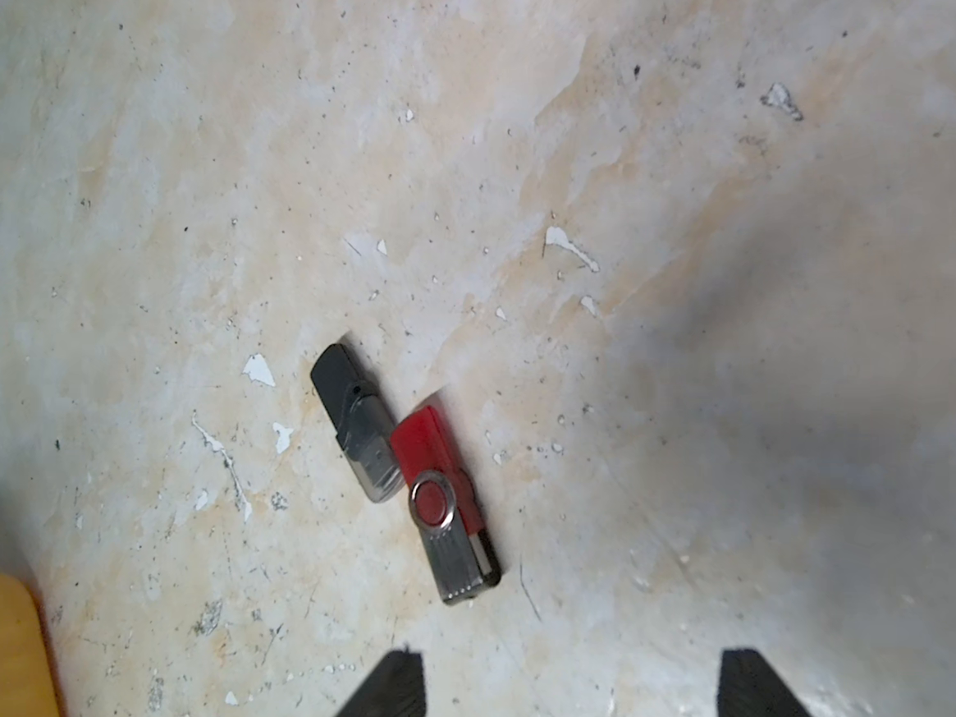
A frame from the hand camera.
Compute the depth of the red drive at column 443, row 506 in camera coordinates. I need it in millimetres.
165 millimetres
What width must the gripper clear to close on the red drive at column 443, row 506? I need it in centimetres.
2.0 centimetres
